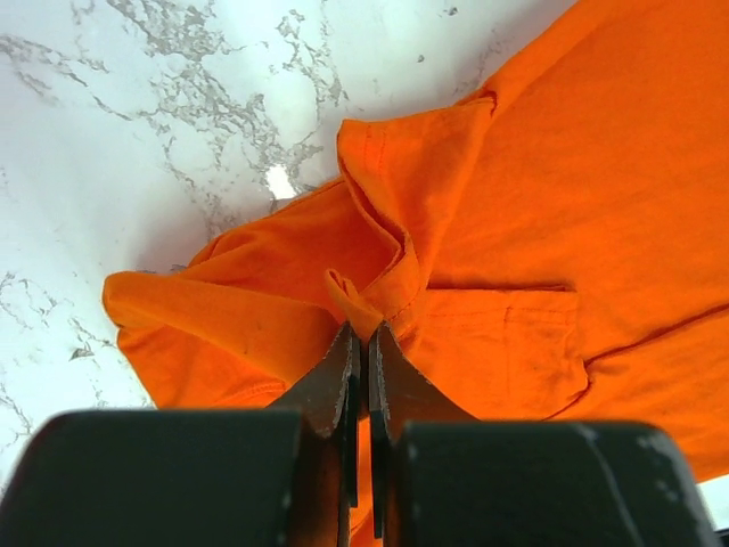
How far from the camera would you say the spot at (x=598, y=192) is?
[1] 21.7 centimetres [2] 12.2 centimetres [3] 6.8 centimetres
1
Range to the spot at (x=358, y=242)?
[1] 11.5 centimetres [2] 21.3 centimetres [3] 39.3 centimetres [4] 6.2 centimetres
2
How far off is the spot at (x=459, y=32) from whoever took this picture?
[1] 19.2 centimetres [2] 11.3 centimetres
1
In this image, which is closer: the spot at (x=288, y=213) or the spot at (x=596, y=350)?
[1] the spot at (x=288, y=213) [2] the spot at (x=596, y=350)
1
